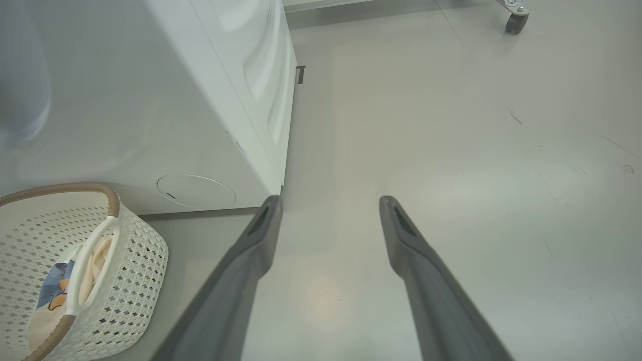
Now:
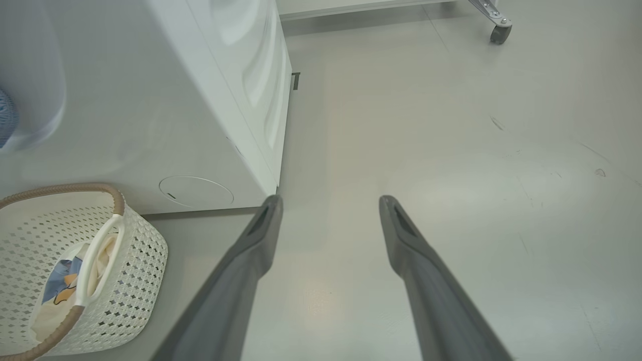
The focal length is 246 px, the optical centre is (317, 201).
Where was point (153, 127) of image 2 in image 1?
[146, 121]
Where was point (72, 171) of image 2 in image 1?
[65, 170]
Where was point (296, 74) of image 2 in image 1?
[301, 67]
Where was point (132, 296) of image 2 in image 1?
[129, 302]
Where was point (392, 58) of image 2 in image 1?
[402, 49]
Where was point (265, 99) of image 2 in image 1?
[268, 91]
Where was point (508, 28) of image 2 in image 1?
[525, 16]
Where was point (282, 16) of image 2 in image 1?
[286, 7]
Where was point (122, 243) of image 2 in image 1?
[117, 247]
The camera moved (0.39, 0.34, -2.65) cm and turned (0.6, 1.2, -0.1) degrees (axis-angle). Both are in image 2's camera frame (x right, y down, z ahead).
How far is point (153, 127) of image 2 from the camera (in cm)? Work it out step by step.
Same point in image 1: (146, 121)
Lens distortion: small
Without the rotation = (146, 121) rotated by (-0.6, -1.2, 0.1) degrees = (139, 122)
Shift in x = 139 - 153 = -14 px
Pixels from centre = 139 - 317 = -178 px
Depth = (focal length · move right - pixels from centre · move ahead) / shift = (246 · 0.39 - (-178) · (-2.65)) / (-14) = (95.94 - 471.7) / (-14) = -375.76 / (-14) = 26.8 cm
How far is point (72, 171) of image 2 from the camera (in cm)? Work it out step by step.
Same point in image 1: (65, 170)
Lens distortion: too large to triangulate
Depth ≈ 34.2 cm
